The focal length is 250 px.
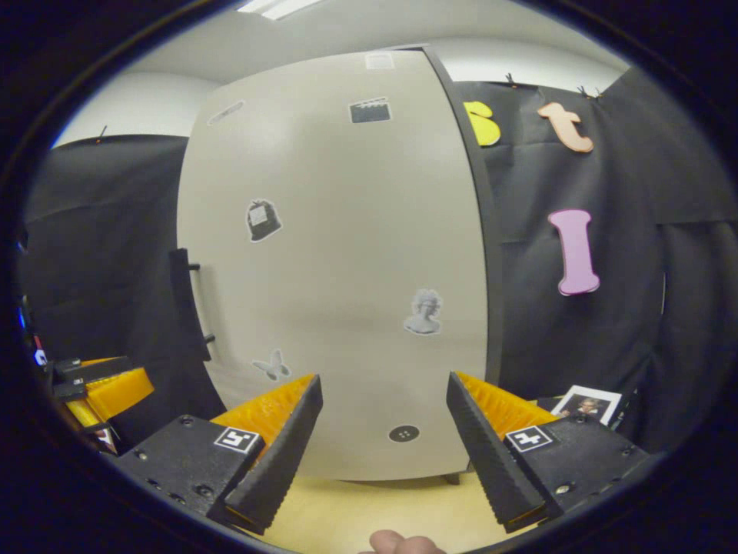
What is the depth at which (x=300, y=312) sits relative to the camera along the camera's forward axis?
23.0 centimetres

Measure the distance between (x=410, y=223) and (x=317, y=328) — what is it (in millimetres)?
139

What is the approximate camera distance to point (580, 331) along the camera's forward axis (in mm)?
526

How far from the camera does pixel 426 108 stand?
0.171 meters

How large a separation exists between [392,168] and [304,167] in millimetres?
85

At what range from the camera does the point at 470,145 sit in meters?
0.168

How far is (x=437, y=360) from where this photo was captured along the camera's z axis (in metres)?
0.205

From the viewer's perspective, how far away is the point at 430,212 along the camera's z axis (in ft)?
0.619

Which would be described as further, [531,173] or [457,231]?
[531,173]

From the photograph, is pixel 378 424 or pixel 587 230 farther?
pixel 587 230

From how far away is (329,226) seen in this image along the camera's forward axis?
21.3 cm

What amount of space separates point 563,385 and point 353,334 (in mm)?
811

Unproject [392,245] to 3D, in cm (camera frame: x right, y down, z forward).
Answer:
(1.9, -2.9, 20.1)

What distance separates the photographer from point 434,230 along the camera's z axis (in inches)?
7.48

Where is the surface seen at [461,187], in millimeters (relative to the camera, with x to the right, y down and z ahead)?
(74, -83, 178)

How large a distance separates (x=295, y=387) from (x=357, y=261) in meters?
0.127

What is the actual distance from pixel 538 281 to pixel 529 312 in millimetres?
114

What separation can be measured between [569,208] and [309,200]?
2.410 ft

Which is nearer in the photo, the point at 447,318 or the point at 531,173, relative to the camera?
the point at 447,318

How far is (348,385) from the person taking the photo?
0.231m

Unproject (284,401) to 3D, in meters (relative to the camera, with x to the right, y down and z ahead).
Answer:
(-0.044, 0.072, 0.107)
